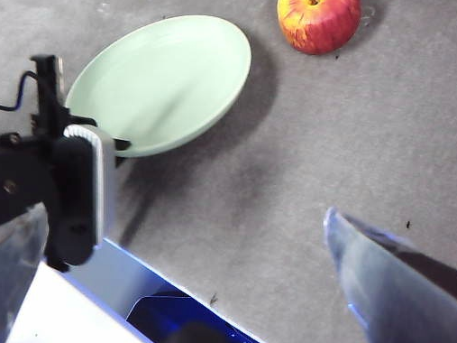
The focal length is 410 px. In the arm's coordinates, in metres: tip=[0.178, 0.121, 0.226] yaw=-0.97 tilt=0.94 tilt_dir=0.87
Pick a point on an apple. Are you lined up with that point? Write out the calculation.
Apple: pixel (317, 8)
Going straight down, the gripper lands at: (280, 308)
Gap right in the image ≈ 0.064 m
Gap up in the image ≈ 0.224 m
Image right, in the arm's axes = (cos(yaw), sin(yaw)) = (cos(-0.97), sin(-0.97)) = (0.565, -0.825)
Image up, in the arm's axes = (-sin(yaw), cos(yaw)) = (0.825, 0.565)
Move = gap right * image right + gap up * image up = 0.064 * (0.565, -0.825) + 0.224 * (0.825, 0.565) = (0.221, 0.074) m
Goal = tip + move = (0.178, 0.121) + (0.221, 0.074) = (0.399, 0.195) m
Length of the move = sqrt(0.221^2 + 0.074^2) = 0.233 m
Lined up (within 0.02 m)? 0.233 >= 0.02, so no
